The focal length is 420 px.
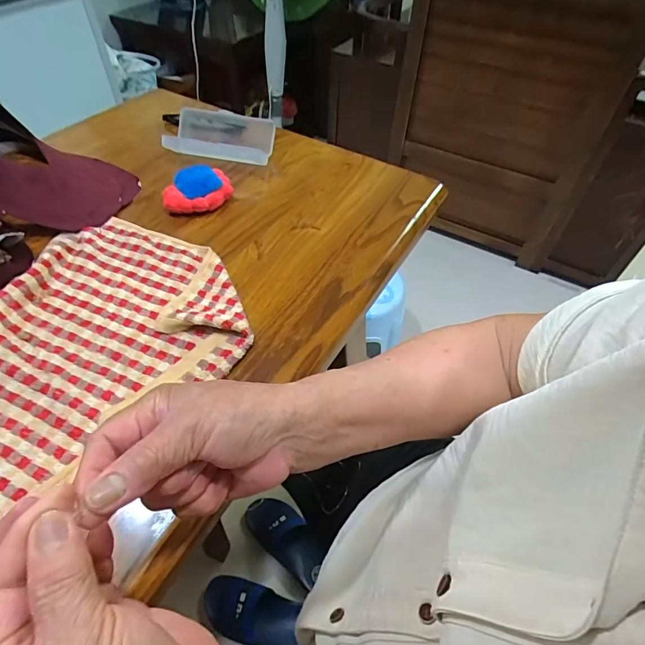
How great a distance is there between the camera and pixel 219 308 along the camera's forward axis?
1.381ft

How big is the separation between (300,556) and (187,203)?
77.7cm

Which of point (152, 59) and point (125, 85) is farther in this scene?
point (152, 59)

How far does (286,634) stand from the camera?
2.846ft

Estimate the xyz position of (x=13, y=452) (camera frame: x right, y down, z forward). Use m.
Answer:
(-0.243, 0.102, 0.327)

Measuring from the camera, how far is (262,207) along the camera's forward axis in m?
0.554

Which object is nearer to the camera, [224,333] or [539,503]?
[539,503]

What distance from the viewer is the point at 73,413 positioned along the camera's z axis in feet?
1.141

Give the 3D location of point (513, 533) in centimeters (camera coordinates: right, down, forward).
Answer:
(9.5, 10.4, 20.6)

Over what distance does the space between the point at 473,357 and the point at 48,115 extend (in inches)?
70.73

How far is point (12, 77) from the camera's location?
139.9 centimetres

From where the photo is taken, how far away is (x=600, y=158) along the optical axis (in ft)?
4.249

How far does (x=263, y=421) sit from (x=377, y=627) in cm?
15.2

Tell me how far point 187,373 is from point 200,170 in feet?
0.995

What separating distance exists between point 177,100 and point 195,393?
28.95 inches

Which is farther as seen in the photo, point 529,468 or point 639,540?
point 529,468

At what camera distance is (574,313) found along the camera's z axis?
28.4 centimetres

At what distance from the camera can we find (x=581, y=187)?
1377 mm

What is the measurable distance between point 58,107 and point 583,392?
1850 millimetres

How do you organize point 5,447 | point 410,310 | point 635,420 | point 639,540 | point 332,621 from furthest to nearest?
point 410,310 > point 5,447 > point 332,621 > point 635,420 > point 639,540

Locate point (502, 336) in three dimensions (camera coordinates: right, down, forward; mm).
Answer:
(141, 11, 326)

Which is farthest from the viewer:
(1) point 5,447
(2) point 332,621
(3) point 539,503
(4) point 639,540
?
(1) point 5,447

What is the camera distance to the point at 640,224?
1409 millimetres
